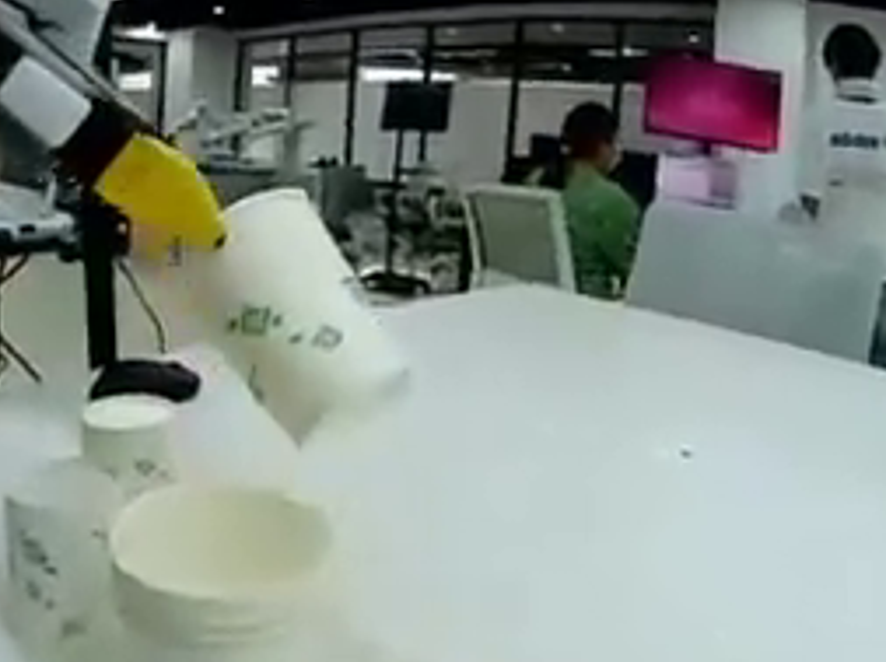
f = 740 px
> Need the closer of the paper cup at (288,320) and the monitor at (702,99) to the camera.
the paper cup
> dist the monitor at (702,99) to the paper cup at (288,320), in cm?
roughly 310.0 centimeters
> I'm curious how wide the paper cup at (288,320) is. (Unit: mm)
roughly 55 millimeters
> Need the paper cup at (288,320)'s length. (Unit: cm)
roughly 8.8 centimeters
